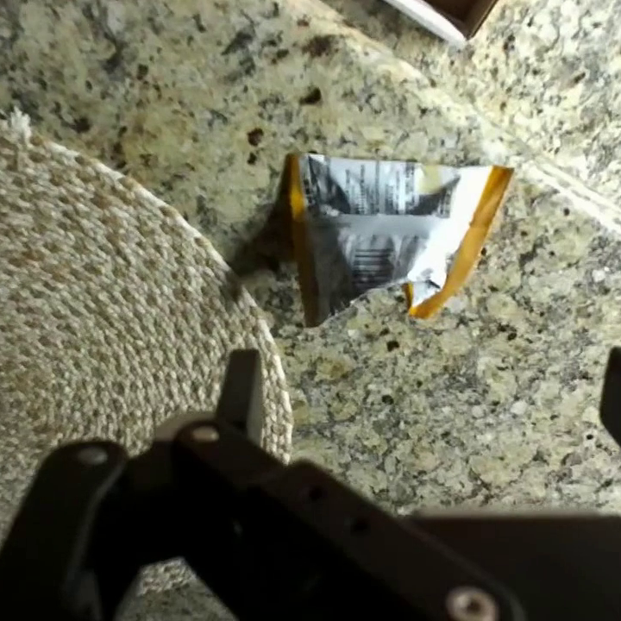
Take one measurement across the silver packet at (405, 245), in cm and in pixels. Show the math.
Real size ≈ 9.4 cm
Edge pixels: (293, 238), (479, 250)
Apparent size = √((479 − 293)² + (250 − 238)²) = 186 px
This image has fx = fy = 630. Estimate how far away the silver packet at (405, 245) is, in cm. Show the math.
Distance = focal length × real size / apparent size = 630 × 9.4 / 186 = 31.8 cm
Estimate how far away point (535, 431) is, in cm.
38.8
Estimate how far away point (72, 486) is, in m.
0.099
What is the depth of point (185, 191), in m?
0.342
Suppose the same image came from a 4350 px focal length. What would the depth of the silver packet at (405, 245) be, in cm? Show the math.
Distance = focal length × real size / apparent size = 4350 × 9.4 / 186 = 219.8 cm
